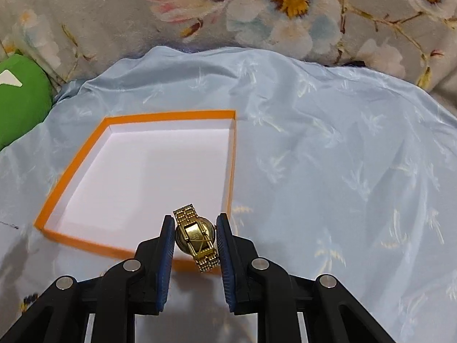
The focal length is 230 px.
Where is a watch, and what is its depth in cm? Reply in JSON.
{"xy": [197, 237], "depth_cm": 10.7}
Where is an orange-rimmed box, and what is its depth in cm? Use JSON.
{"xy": [79, 174], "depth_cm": 28.1}
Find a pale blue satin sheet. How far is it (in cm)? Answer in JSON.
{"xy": [322, 148], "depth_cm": 24.9}
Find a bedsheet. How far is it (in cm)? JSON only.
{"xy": [340, 148], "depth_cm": 24.4}
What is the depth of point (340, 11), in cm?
26.3
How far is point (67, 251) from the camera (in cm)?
20.6
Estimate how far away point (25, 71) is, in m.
0.447
